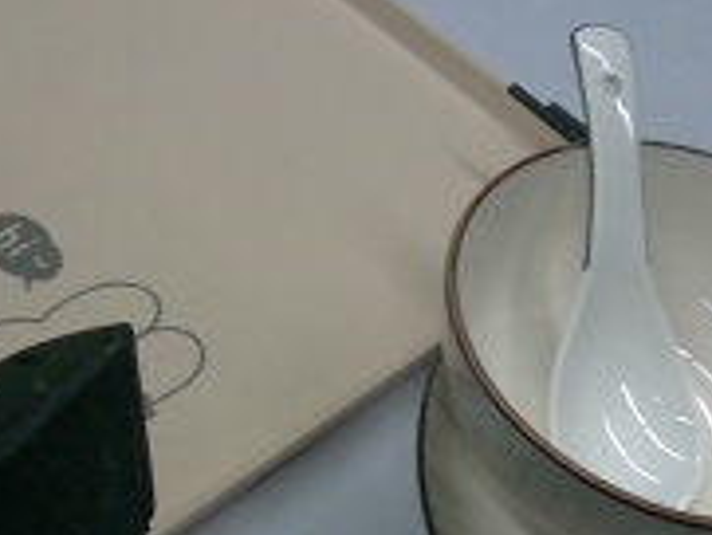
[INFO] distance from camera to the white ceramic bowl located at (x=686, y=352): 239 mm.
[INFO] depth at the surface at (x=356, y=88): 346 mm.
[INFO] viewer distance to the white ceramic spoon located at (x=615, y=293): 224 mm.
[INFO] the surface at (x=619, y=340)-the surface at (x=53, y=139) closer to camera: The surface at (x=619, y=340).
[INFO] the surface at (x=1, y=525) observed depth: 69 mm.
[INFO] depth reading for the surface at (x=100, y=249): 285 mm.
